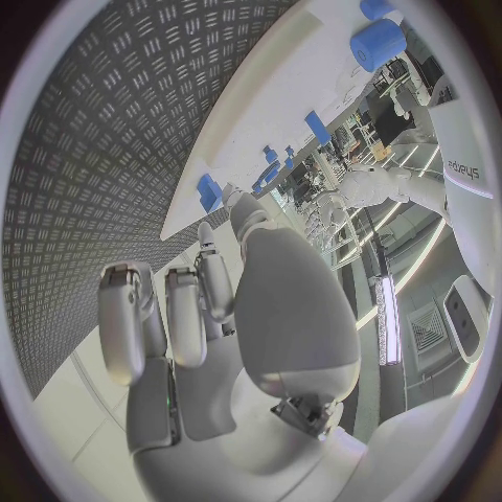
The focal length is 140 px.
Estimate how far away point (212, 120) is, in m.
0.078
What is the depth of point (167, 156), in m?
0.081
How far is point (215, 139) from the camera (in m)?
0.084
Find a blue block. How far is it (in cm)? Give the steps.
Position in the image: (209, 190)
Endpoints: (201, 196), (220, 187)
Apparent span = sqrt((220 - 201)**2 + (196 - 187)**2) = 21 px
Physical span ~ 1.9 cm
Depth = focal length * physical span / apparent span = 140 * 1.9 / 21 = 12.7 cm
